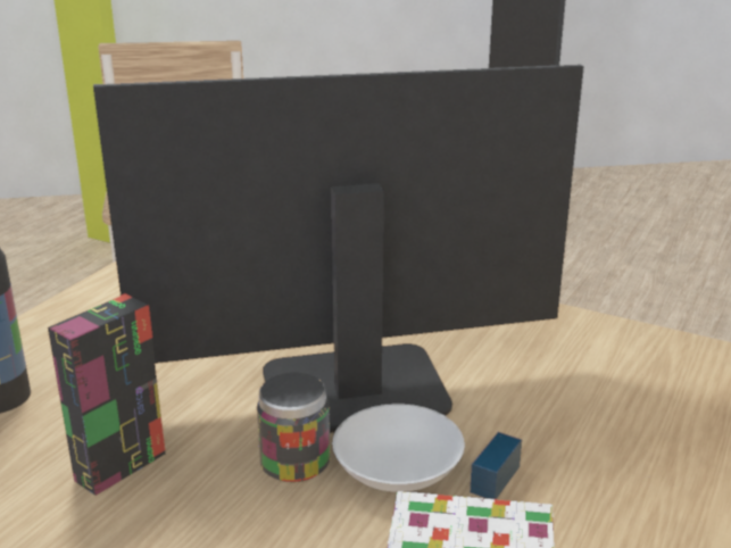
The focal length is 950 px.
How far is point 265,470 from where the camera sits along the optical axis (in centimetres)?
104.4

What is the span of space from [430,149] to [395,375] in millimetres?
308

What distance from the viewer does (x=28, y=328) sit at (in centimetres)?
134.8

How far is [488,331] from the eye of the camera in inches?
52.59

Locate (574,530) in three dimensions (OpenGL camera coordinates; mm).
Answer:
(216, -265, -967)

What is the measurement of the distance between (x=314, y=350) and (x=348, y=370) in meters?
0.15

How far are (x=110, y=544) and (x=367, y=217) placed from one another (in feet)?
1.42

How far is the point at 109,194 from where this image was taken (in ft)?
3.35

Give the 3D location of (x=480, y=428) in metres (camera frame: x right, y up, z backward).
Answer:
(0.138, -0.185, -1.128)

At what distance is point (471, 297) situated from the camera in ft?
3.85

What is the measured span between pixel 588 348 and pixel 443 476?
0.38 metres

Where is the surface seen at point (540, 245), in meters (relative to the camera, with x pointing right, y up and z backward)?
(0.217, 0.036, -1.162)

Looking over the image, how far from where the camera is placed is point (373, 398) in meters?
1.17

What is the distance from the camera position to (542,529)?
0.86m

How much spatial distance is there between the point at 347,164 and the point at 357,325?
195 millimetres

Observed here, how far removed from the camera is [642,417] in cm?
114.4

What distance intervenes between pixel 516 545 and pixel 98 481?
45.6cm

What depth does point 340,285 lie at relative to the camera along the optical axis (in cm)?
109.8
